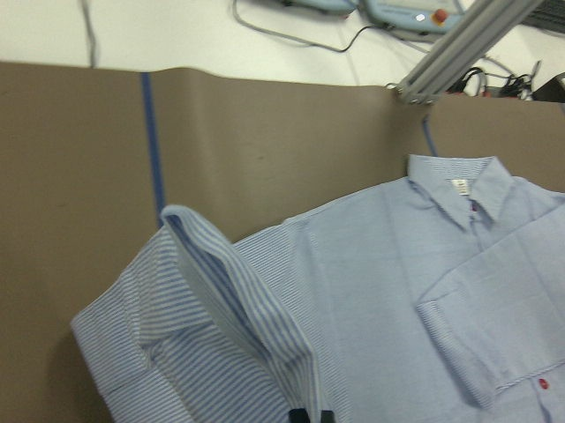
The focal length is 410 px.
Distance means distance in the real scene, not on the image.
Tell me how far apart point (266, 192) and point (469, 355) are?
0.950 ft

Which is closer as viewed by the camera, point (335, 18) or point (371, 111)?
point (371, 111)

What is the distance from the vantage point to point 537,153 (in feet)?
2.332

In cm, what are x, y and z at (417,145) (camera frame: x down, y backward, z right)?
(-9.9, -59.7, 19.5)

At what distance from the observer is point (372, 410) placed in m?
0.396

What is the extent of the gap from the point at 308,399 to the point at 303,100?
44.0 cm

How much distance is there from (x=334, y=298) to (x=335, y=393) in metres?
0.093

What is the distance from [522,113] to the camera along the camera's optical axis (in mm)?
747

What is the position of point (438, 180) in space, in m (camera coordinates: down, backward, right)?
(-0.047, -0.575, 0.217)

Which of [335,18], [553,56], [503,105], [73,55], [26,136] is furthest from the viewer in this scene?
[553,56]

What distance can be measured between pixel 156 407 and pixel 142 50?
1.658 ft

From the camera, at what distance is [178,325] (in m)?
0.314

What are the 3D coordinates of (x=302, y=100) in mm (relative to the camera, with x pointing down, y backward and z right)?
(-152, -547, 26)

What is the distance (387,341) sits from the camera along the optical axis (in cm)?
43.7

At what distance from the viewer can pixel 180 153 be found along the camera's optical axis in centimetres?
44.1

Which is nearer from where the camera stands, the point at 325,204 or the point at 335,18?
the point at 325,204

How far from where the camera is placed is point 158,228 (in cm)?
39.6

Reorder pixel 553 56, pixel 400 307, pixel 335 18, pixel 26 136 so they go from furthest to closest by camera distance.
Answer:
1. pixel 553 56
2. pixel 335 18
3. pixel 400 307
4. pixel 26 136

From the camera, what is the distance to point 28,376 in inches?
12.14

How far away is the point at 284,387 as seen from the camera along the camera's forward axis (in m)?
0.190

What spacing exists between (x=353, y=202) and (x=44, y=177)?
0.332 m

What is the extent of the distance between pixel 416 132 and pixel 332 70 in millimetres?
238

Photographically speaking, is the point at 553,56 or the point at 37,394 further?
the point at 553,56
